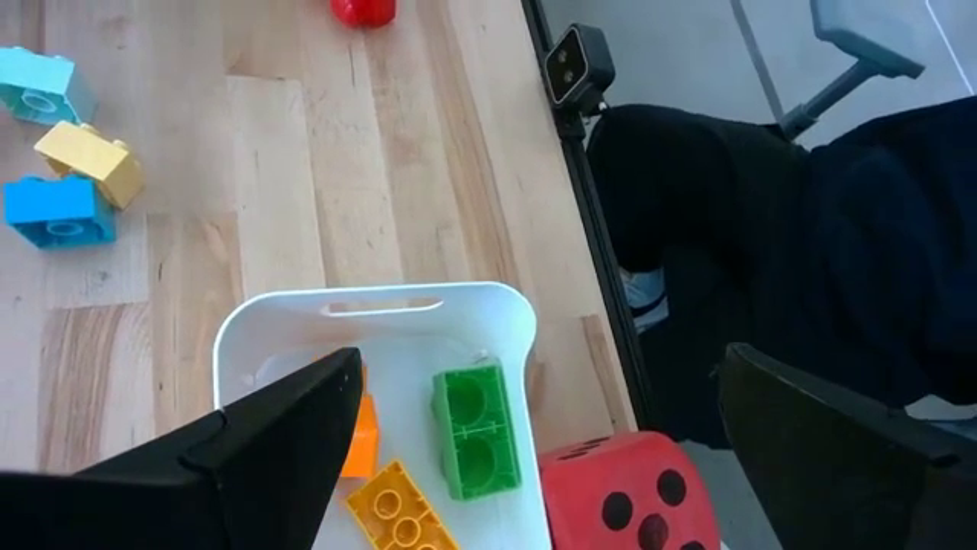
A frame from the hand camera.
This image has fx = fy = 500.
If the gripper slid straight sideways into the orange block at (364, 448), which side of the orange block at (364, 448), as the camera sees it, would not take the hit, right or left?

Left.

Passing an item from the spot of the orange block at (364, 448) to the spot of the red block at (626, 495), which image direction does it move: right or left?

Right.

